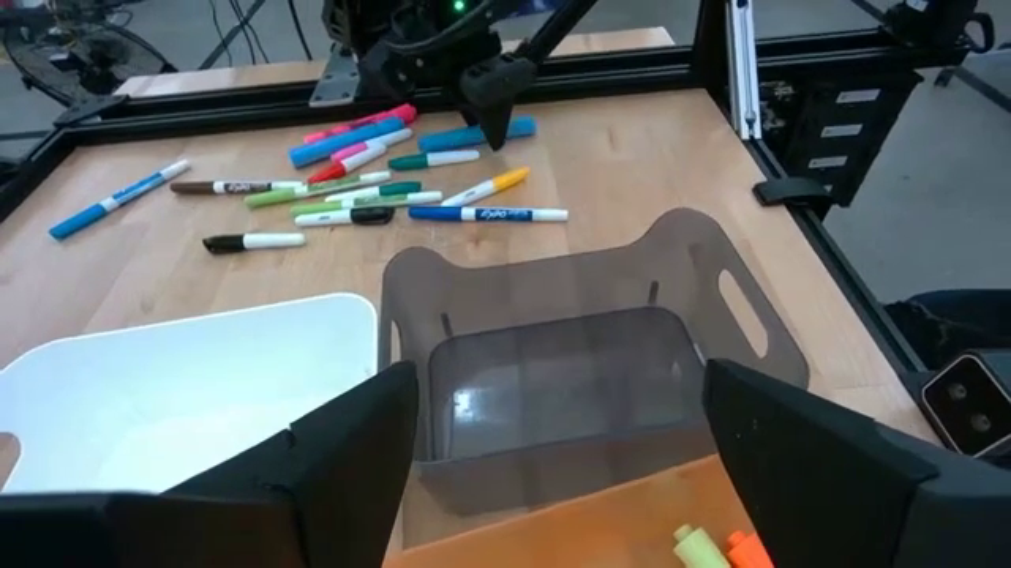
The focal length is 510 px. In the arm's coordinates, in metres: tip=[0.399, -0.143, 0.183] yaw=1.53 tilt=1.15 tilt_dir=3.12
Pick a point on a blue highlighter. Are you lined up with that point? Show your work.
Blue highlighter: at (465, 136)
Going straight down, the gripper lands: below the picture
Gap right in the picture ~ -0.063 m
Gap up in the picture ~ 0.416 m
Picture right, in the arm's axes = (cos(yaw), sin(yaw)) = (cos(1.53), sin(1.53)) = (0.041, 0.999)
Picture up, in the arm's axes = (-sin(yaw), cos(yaw)) = (-0.999, 0.041)
Move = gap right * picture right + gap up * picture up = -0.063 * (0.041, 0.999) + 0.416 * (-0.999, 0.041) = (-0.418, -0.046) m
Goal = tip + move = (0.399, -0.143) + (-0.418, -0.046) = (-0.019, -0.189) m
Length of the move = sqrt((-0.418)**2 + (-0.046)**2) = 0.421 m
Lined up (within 0.02 m)? 0.421 >= 0.02, so no
